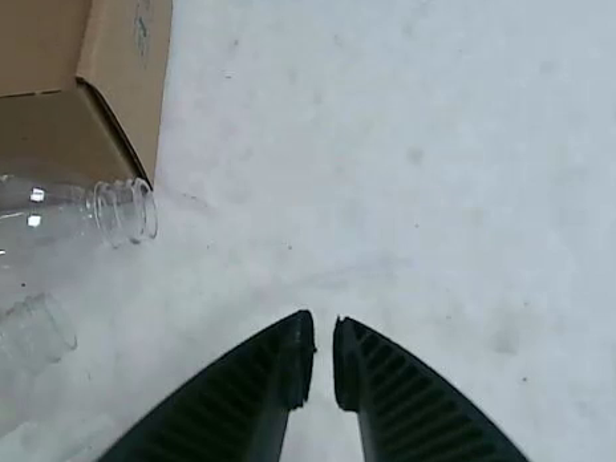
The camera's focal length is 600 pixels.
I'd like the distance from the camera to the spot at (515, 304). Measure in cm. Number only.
20.4
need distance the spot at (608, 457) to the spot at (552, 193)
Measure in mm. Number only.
99
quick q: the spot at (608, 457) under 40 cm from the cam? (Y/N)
Y
